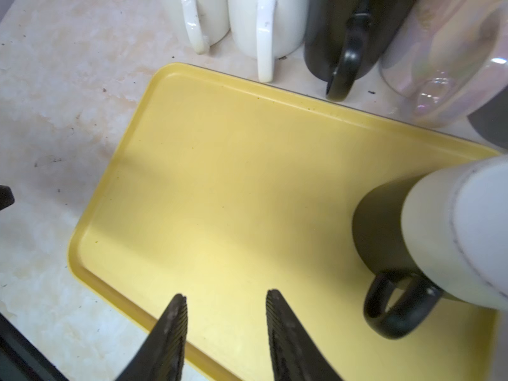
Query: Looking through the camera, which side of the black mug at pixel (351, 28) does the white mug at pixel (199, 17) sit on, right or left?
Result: left
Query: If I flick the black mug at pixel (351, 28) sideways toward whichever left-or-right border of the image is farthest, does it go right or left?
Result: left
